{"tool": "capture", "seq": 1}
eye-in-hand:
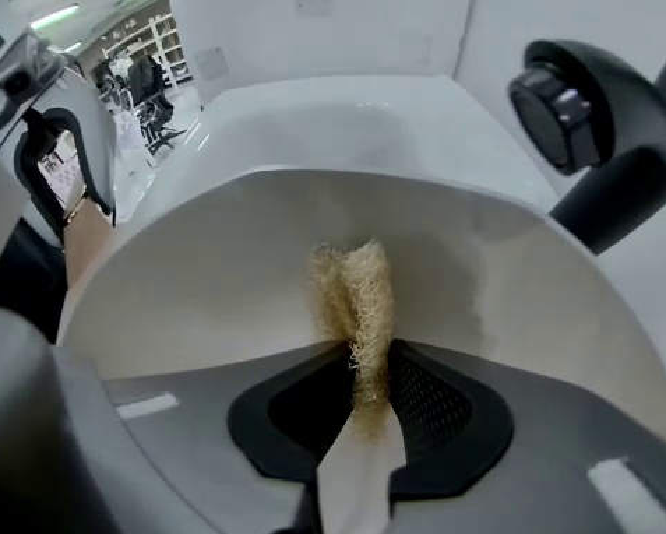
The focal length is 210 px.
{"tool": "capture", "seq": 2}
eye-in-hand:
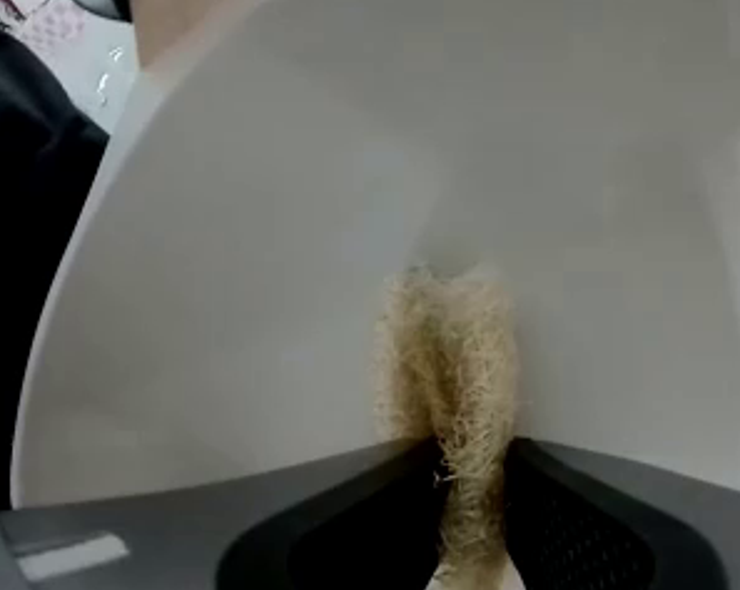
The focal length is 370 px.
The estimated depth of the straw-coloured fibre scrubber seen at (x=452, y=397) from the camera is 101 millimeters.
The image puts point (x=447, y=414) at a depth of 101 millimeters.
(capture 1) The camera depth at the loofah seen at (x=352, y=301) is 104 millimeters.
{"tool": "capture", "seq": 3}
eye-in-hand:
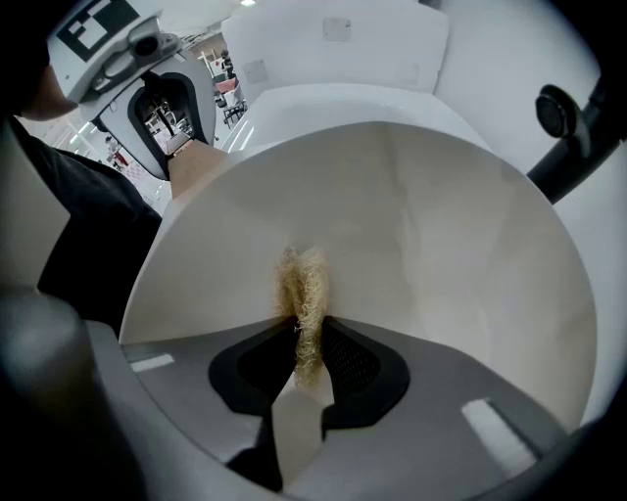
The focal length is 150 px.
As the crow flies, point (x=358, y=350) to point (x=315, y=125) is 259 millimeters.
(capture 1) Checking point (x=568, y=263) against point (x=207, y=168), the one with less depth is point (x=568, y=263).
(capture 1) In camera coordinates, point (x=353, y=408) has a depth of 108 millimeters.
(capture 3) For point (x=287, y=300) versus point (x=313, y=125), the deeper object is point (x=313, y=125).
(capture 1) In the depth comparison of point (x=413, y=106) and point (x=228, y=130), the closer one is point (x=413, y=106).
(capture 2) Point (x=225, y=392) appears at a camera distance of 140 millimeters.
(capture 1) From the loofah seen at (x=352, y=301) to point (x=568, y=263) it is 96 millimeters.
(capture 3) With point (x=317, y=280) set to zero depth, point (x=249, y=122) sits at 99 millimeters.
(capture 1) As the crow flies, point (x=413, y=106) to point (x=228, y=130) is 245 millimeters.
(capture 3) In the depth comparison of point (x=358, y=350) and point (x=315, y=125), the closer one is point (x=358, y=350).
